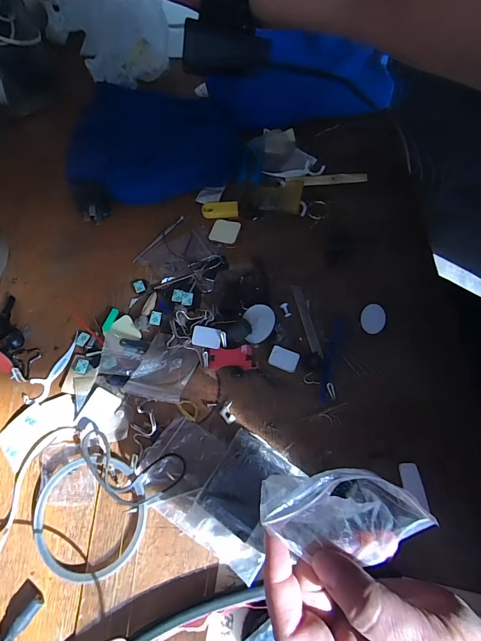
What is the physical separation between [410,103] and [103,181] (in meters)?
0.375

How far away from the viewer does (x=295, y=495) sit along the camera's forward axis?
0.604ft

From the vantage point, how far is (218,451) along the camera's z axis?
0.906 feet

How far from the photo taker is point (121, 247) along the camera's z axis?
14.10 inches

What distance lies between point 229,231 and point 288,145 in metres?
0.141

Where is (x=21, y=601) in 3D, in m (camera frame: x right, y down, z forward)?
(-0.155, 0.200, 0.237)

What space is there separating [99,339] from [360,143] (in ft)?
1.227

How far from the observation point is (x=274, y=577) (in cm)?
15.8

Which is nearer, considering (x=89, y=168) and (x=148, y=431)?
(x=148, y=431)

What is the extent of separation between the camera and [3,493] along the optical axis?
0.883 feet

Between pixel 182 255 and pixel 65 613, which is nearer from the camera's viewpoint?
pixel 65 613

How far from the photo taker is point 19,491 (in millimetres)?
270

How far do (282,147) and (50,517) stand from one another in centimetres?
43.6

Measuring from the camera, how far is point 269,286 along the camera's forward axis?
334 millimetres

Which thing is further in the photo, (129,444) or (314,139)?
(314,139)

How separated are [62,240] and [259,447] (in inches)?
11.56

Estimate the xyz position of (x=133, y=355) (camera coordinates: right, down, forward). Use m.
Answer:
(-0.096, 0.032, 0.301)

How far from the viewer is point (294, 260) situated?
34.6cm

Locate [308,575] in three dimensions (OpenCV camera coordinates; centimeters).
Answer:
(3.4, 12.8, 16.7)

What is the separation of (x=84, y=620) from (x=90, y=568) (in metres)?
0.030

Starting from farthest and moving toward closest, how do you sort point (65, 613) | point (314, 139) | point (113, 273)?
point (314, 139), point (113, 273), point (65, 613)

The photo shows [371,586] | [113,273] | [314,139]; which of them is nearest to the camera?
[371,586]

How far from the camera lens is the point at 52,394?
0.298 m
